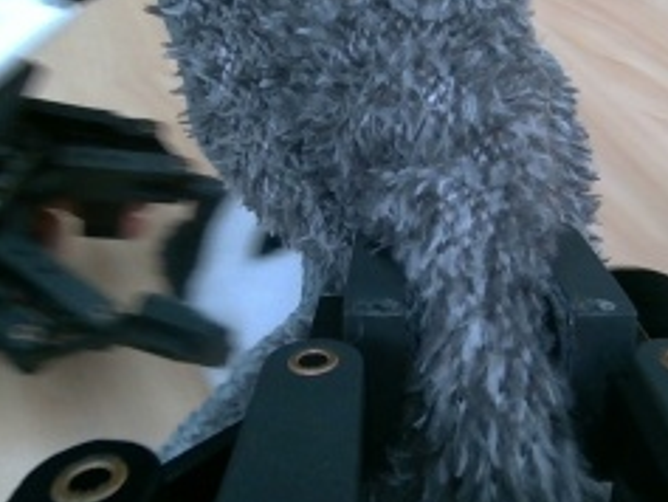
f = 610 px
<question>From the camera's point of view, which is nearer: point (178, 125) or point (85, 193)?</question>
<answer>point (85, 193)</answer>
<question>Distance of point (207, 283) from the lens (cm)? Round it. Write numbers in words.</question>
<answer>twenty-three centimetres</answer>
<question>Say the depth of point (627, 384). I need it in cm. Round it. Write numbers in words.</question>
<answer>seven centimetres</answer>
<question>How far do you reckon point (627, 384) is from point (207, 283) (cm)? Round it. Write numbers in words.</question>
<answer>eighteen centimetres</answer>
<question>In the actual world, point (4, 342) is how far from point (85, 193) (cm)? Round it. Write numbers in words.</question>
<answer>seven centimetres</answer>
<question>Camera-to-point (446, 353) range (cm)? Round it. Write numbers in words.</question>
<answer>eight centimetres</answer>
<question>How far apart are point (660, 413) and point (178, 125) in real space, point to point (cm)? Round it. Write numbers in words.</question>
<answer>thirty-five centimetres</answer>
<question>How far does point (4, 342) lie from the point of view of this shot (cm)? Round it. Write numbers in words.</question>
<answer>twenty centimetres</answer>
